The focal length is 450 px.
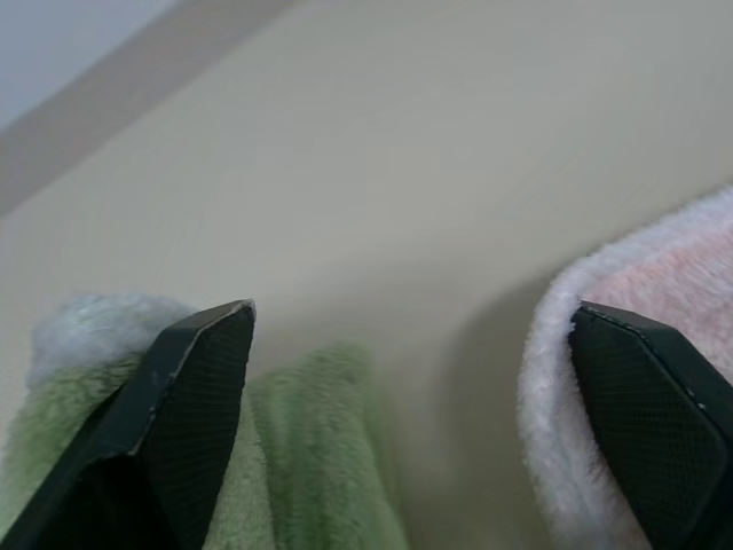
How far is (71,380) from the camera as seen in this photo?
6.7 centimetres

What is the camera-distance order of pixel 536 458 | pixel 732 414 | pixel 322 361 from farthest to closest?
pixel 322 361, pixel 536 458, pixel 732 414

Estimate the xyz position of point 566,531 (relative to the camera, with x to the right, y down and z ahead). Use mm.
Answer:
(34, 43, 75)

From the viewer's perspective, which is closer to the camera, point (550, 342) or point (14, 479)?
point (14, 479)

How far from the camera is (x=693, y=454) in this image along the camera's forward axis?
0.061 meters

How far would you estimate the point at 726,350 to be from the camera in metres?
0.095

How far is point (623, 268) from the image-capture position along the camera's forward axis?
0.103m

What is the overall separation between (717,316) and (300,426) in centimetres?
9.5

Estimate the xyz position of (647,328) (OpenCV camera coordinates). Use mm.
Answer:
(47, 9, 75)

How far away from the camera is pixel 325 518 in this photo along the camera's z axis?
90 mm

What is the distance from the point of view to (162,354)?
0.066 metres

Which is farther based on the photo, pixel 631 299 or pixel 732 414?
pixel 631 299

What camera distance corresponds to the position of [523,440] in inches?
3.30

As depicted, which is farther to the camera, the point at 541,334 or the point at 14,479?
the point at 541,334

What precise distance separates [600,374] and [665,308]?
0.032m

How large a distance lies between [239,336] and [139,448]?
3.6 cm

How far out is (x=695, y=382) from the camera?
0.064 m

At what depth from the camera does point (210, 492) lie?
7.1 cm

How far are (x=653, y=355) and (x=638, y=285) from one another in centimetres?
3.8

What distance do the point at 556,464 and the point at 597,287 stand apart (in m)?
0.040

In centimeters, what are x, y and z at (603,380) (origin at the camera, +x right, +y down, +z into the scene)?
(4.3, 1.9, 8.2)

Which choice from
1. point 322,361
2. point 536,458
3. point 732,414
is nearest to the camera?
point 732,414

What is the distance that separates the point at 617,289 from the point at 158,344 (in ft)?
0.308
